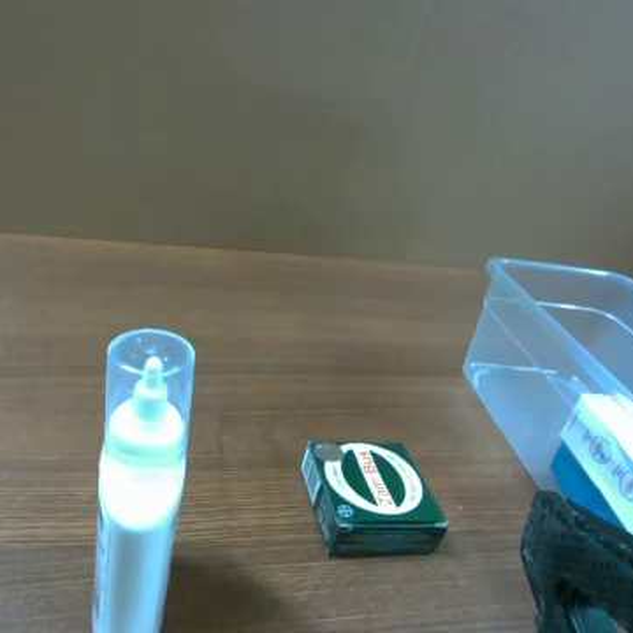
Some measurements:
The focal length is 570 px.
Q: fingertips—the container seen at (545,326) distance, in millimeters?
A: Roughly 334 millimeters.
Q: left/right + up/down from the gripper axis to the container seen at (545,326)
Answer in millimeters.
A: You'd move 190 millimeters right and 94 millimeters down.
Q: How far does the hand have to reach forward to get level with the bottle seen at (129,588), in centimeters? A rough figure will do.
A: The bottle seen at (129,588): 7 centimeters.
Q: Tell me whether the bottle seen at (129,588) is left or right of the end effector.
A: For the bottle seen at (129,588), it's left.
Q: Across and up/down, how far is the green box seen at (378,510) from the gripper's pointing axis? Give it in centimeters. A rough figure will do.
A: You'd move 7 centimeters right and 15 centimeters down.
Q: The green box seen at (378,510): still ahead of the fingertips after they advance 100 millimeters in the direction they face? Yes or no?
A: yes
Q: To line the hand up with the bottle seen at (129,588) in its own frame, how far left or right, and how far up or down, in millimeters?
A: Shift 42 millimeters left and 99 millimeters down.
